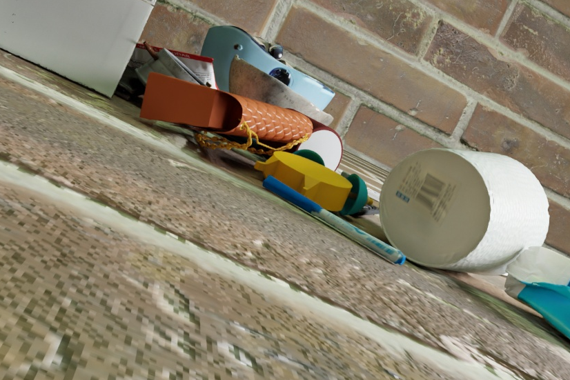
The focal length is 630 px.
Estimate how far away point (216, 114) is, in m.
0.62
